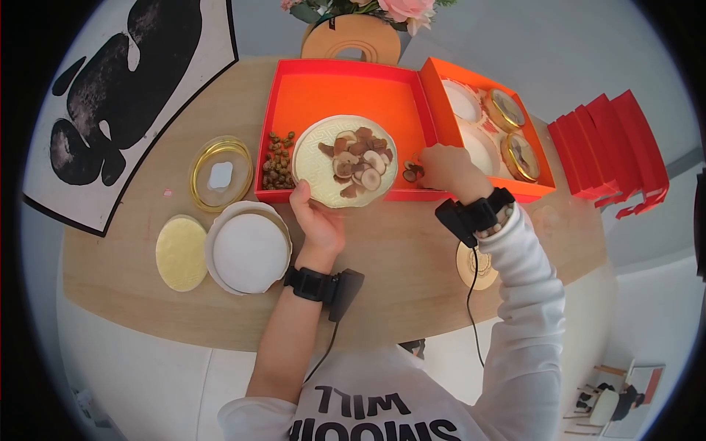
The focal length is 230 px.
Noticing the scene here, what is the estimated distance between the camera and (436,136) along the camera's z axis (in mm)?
357

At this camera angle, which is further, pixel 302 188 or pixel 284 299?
pixel 284 299

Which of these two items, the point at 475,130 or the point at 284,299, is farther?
the point at 475,130

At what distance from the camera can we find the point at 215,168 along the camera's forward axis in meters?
0.291

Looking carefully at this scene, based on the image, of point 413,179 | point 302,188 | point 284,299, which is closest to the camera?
point 302,188

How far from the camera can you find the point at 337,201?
0.226 m

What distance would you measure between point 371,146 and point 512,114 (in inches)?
16.28

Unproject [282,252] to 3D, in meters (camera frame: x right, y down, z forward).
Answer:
(-0.109, 0.037, 0.277)

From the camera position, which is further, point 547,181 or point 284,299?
point 547,181

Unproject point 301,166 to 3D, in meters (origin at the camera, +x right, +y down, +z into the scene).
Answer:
(-0.071, -0.062, 0.230)

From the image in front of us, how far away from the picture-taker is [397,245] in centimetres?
34.0

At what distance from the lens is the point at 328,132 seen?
242mm

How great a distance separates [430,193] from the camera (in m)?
0.373

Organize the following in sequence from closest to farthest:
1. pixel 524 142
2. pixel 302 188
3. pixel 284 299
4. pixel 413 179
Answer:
pixel 302 188 → pixel 284 299 → pixel 413 179 → pixel 524 142

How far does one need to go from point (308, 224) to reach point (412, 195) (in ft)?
0.638

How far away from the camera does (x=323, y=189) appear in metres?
0.227

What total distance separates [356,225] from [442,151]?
0.160 m

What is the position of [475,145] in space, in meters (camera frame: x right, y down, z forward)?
(0.212, -0.155, 0.390)

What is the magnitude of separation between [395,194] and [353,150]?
0.135 meters

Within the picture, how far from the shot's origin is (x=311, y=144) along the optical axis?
0.237 meters

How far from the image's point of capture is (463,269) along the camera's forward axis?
359 millimetres

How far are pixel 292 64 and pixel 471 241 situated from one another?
1.434ft

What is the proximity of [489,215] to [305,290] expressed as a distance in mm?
223
